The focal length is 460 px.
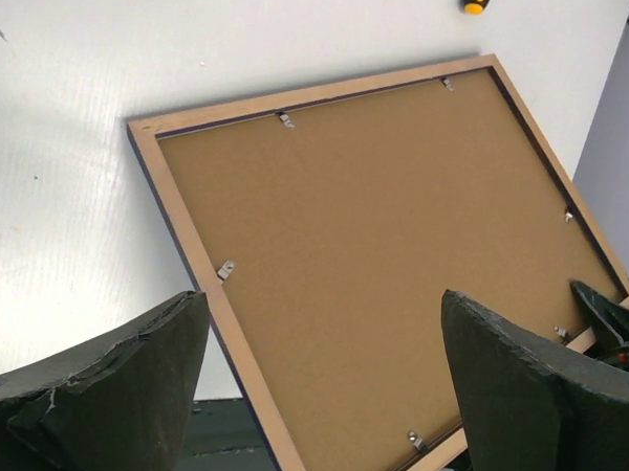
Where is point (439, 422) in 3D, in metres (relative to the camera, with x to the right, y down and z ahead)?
(0.101, 0.152, 0.359)

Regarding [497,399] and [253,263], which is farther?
[253,263]

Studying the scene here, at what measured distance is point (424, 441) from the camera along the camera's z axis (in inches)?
13.70

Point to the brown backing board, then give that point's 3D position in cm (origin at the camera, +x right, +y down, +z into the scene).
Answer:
[381, 262], at (5.7, 2.3, 38.7)

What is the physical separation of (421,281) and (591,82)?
584 millimetres

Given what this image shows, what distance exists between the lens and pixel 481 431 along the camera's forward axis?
10.8cm

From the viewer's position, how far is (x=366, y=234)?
39.0 centimetres

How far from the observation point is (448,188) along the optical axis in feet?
1.46

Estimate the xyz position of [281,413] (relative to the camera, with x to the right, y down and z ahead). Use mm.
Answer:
(-23, 125, 314)

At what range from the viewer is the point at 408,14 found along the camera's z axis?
48.6 centimetres

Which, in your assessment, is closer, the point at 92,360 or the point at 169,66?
the point at 92,360

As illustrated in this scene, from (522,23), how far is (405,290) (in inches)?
17.41

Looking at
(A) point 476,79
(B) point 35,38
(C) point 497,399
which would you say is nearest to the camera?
(C) point 497,399

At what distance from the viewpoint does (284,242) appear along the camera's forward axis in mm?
359

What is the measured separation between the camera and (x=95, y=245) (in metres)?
0.37

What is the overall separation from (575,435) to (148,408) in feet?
0.28

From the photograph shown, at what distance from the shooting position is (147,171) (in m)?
0.34

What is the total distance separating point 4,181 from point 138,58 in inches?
5.19
